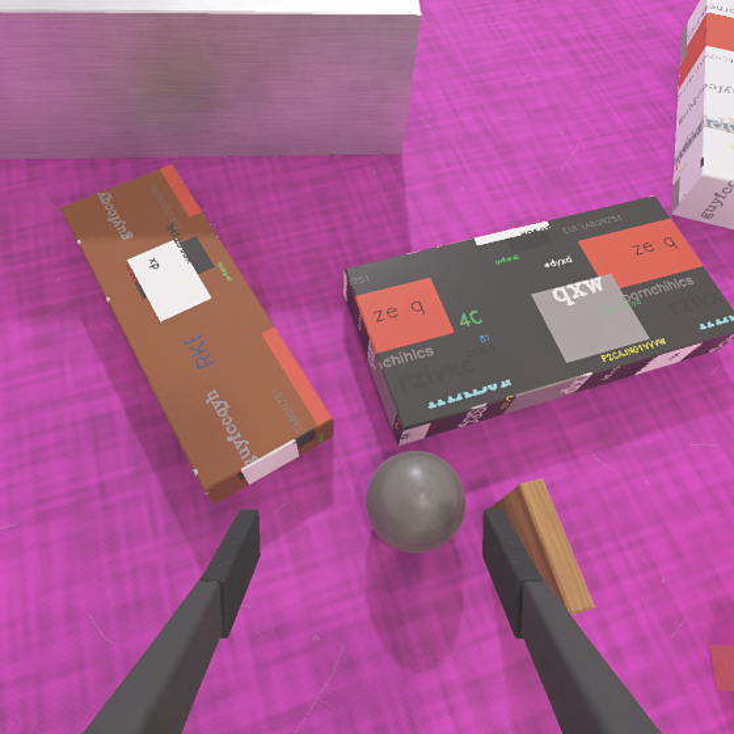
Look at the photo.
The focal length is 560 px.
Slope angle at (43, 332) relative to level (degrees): 0
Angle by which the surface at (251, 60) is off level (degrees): 90
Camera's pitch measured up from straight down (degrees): 26
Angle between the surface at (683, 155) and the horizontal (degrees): 90
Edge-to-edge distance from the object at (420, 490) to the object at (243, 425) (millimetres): 27
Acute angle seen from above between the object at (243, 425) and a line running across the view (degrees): 58
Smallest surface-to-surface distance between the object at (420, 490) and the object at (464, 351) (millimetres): 9
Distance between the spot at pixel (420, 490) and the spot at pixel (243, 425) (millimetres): 78
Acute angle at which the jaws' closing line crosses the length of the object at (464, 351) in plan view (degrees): 18
